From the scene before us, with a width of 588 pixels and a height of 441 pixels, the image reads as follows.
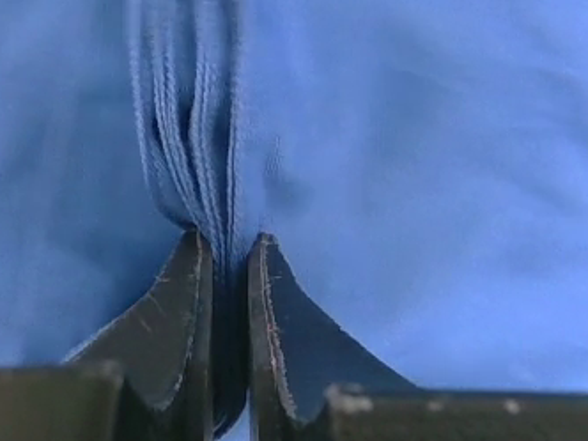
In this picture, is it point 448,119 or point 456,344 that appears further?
point 456,344

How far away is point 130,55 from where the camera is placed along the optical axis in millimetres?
135

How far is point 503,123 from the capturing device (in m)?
0.159

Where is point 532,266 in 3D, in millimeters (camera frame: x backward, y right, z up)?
(-182, 60, -11)

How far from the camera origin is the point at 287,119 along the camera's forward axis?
0.146 metres

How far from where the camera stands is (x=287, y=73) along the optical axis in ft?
0.466

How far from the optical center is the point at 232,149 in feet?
0.468

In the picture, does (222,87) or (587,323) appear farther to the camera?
(587,323)

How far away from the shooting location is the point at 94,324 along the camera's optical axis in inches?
6.43

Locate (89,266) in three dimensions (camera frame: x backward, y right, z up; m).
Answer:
(-0.159, -0.047, -0.011)

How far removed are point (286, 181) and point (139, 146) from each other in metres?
0.033

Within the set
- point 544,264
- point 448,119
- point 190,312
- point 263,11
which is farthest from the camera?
point 544,264

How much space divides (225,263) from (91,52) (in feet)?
0.167

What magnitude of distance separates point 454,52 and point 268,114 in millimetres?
42

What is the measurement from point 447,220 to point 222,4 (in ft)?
0.245

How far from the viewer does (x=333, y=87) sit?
14.7 centimetres

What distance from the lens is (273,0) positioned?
0.440ft

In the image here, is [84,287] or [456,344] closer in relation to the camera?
[84,287]

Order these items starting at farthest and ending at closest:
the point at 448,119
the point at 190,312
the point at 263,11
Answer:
the point at 448,119
the point at 263,11
the point at 190,312

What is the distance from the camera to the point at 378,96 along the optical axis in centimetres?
15.0

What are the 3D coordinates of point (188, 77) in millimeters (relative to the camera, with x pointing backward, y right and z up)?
(-138, -21, 29)

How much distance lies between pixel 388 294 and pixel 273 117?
5.6cm

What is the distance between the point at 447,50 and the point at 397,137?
0.021m
